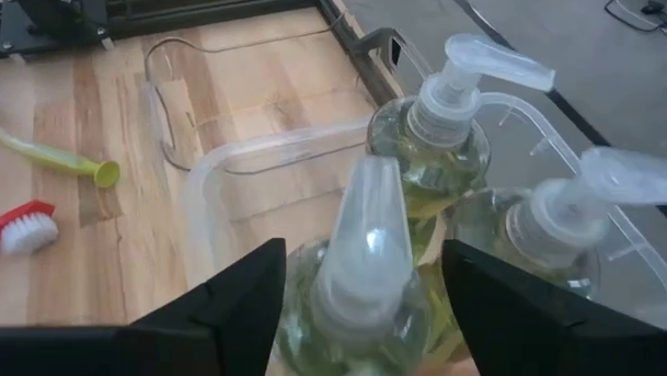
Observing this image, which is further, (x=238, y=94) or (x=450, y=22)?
(x=450, y=22)

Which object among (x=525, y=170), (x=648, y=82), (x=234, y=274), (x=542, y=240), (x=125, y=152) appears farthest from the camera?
(x=648, y=82)

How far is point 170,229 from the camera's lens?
1.153 feet

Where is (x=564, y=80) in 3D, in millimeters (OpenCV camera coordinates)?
(1291, -600, 1982)

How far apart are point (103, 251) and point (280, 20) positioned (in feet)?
1.377

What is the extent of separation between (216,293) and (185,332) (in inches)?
0.67

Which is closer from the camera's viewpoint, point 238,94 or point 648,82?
point 238,94

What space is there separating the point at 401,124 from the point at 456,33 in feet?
7.637

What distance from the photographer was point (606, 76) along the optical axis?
2.024 m

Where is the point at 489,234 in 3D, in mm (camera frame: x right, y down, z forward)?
(62, 18, 141)

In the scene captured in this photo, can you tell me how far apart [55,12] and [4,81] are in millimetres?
109

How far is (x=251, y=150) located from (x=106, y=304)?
0.694 ft

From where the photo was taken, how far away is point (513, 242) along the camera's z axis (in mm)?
130

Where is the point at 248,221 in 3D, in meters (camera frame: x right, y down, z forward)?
(-0.088, 0.035, 0.362)

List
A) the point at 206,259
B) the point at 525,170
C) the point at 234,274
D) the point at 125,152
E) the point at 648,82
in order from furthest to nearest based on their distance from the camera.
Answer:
the point at 648,82 > the point at 125,152 > the point at 525,170 > the point at 206,259 > the point at 234,274

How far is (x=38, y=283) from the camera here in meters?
0.314

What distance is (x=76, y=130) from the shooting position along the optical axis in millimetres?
412

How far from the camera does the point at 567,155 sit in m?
0.249

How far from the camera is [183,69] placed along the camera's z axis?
0.483m

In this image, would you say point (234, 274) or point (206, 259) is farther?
point (206, 259)

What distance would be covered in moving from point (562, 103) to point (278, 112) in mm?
1941

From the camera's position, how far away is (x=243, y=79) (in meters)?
0.481

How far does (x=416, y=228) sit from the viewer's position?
0.174 m
